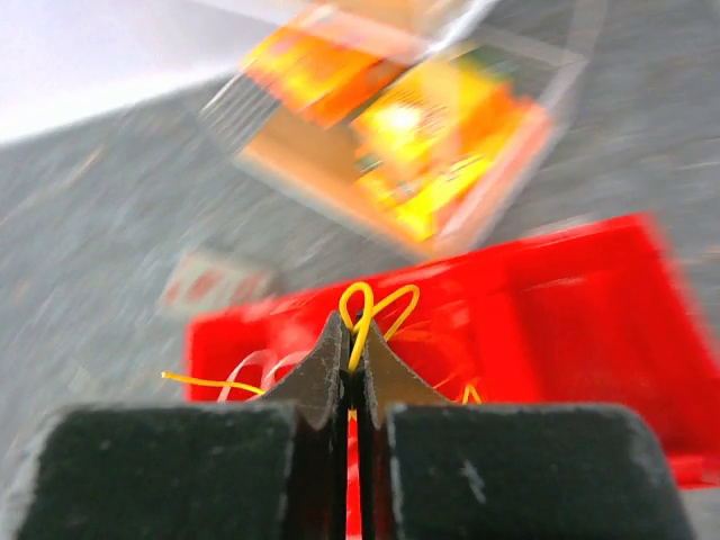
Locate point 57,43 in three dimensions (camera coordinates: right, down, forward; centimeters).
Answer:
(-38.5, -29.2, 55.8)

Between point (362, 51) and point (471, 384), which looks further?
point (362, 51)

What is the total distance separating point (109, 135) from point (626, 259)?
64.6cm

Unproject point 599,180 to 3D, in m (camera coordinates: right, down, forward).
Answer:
(0.227, -0.085, 0.410)

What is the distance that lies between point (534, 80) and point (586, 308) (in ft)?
0.835

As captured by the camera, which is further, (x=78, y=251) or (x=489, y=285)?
(x=78, y=251)

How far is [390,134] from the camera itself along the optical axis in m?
0.359

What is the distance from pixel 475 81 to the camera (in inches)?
14.15

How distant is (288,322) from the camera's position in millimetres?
360

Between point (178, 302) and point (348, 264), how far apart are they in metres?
0.174

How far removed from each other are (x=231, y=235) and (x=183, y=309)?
0.100m

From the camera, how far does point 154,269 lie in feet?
1.626

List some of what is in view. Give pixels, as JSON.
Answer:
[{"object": "yellow cable", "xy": [362, 309]}]

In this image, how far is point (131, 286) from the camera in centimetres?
49.4

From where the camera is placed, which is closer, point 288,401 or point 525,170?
point 288,401

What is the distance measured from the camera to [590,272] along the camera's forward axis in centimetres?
36.9

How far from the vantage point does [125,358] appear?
45.8 cm

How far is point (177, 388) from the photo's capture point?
430mm
